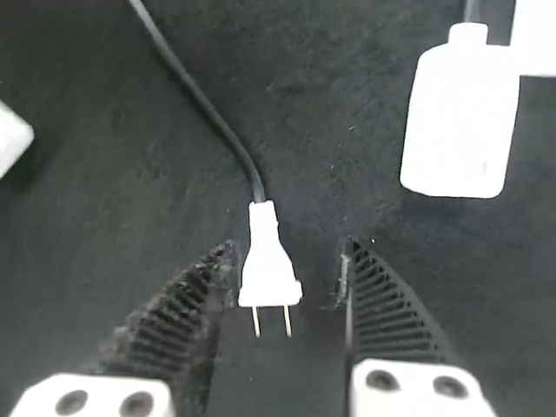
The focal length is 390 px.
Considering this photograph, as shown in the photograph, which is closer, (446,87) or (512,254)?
(446,87)

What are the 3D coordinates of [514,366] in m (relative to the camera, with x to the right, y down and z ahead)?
(0.111, 0.075, 0.181)

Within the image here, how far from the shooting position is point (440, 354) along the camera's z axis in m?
0.084

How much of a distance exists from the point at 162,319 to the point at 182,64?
0.281 ft

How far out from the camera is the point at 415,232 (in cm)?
15.9

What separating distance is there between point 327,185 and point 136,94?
0.076 metres

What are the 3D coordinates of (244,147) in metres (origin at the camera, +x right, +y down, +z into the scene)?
(-0.010, -0.020, 0.144)

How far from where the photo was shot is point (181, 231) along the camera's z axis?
0.151 metres

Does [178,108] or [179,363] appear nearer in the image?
[179,363]

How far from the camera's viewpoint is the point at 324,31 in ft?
0.445

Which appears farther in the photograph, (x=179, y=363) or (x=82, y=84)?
(x=82, y=84)

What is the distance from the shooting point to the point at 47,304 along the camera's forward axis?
15.5cm

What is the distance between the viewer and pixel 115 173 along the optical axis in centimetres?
14.3

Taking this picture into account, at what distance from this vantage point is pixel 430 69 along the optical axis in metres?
0.131

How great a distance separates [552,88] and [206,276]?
14.3 cm

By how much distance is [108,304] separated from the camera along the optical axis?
0.157 metres

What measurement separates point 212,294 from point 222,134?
0.062 meters
